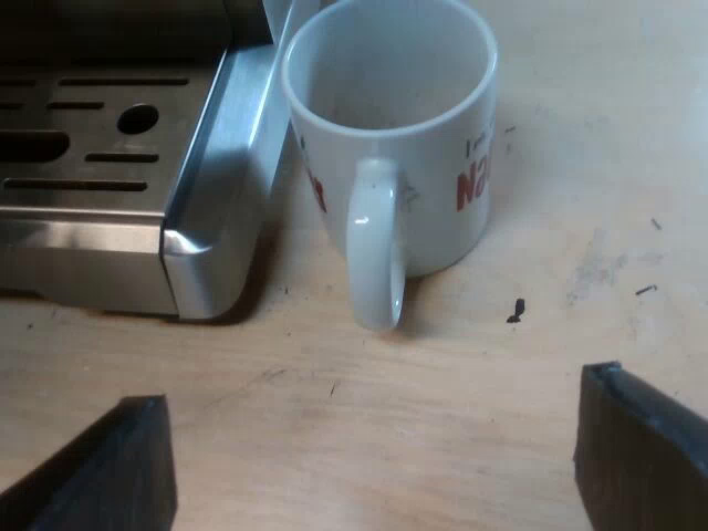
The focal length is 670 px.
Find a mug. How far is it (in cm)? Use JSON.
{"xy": [431, 210], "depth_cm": 27.3}
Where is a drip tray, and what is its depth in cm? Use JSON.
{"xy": [166, 142], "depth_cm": 29.8}
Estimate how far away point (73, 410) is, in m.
0.30
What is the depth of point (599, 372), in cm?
10.4
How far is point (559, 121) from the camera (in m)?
0.36
